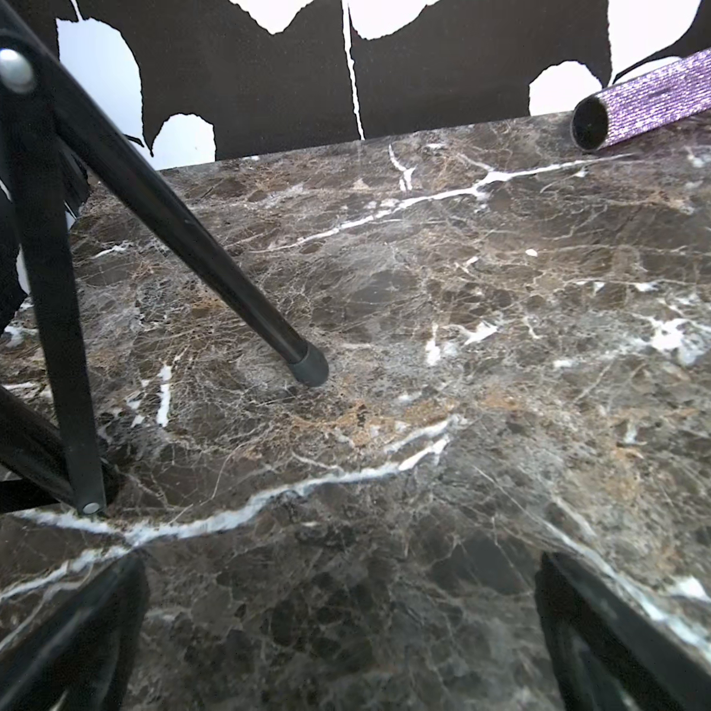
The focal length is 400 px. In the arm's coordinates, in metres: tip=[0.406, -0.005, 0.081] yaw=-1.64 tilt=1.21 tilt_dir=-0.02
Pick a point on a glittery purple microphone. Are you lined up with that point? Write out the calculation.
Glittery purple microphone: at (699, 80)
Where the gripper would land if it went straight down: (359, 626)
Offset right in the image ≈ 0.267 m
Offset up in the image ≈ 0.307 m
Image right, in the arm's axes = (cos(yaw), sin(yaw)) = (cos(-1.64), sin(-1.64)) = (-0.069, -0.998)
Image up, in the arm's axes = (-sin(yaw), cos(yaw)) = (0.998, -0.069)
Move = offset right × image right + offset up × image up = 0.267 × (-0.069, -0.998) + 0.307 × (0.998, -0.069) = (0.288, -0.288) m
Target = tip + move = (0.406, -0.005) + (0.288, -0.288) = (0.694, -0.293) m
Length of the move = √(0.288² + (-0.288)²) = 0.407 m
Lined up (within 0.02 m)? 0.407 ≥ 0.02, so no
